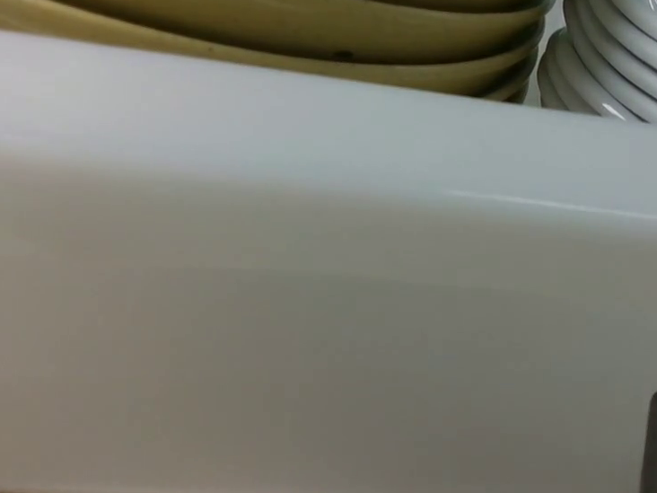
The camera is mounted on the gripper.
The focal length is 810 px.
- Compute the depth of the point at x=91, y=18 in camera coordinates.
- 15.6 centimeters
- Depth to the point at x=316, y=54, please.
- 17.1 centimeters
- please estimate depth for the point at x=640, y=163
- 12.5 centimeters
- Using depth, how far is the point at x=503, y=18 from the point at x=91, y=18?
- 9.8 centimeters
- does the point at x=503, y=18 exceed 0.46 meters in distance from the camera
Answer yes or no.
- no
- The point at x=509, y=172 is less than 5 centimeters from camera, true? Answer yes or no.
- no
